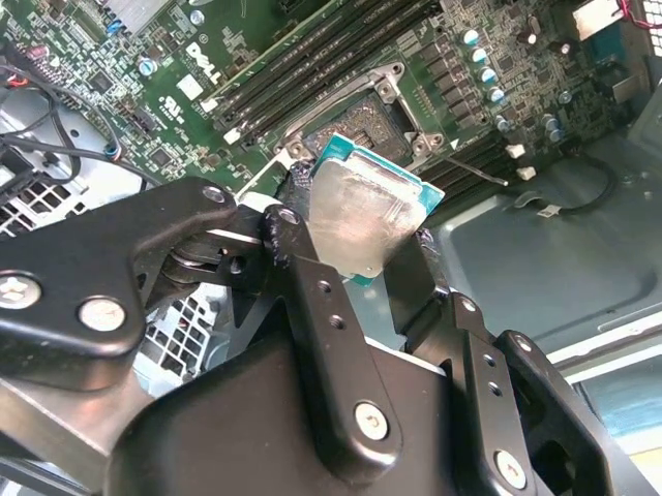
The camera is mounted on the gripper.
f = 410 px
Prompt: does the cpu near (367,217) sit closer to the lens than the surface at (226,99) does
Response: yep

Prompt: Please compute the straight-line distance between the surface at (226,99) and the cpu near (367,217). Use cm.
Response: Straight line: 16.4 centimetres.

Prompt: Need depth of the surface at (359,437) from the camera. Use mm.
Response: 58 millimetres, roughly.

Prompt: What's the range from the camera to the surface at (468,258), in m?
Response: 0.284 metres from the camera.

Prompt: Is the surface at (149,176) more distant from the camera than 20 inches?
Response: nope

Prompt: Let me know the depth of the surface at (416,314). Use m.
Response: I'd estimate 0.127 metres.

